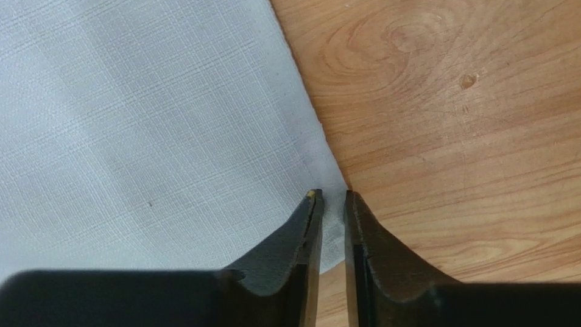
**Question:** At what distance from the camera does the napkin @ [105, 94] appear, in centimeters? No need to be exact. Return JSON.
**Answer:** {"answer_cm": 15}

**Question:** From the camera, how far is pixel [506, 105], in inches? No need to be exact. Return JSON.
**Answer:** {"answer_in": 5}

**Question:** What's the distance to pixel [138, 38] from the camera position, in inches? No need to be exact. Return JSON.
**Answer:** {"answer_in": 5}

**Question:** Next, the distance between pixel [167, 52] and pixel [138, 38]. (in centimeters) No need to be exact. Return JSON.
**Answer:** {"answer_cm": 1}

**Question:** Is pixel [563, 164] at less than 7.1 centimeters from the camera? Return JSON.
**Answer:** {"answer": false}

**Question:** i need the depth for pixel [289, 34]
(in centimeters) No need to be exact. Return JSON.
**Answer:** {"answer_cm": 13}

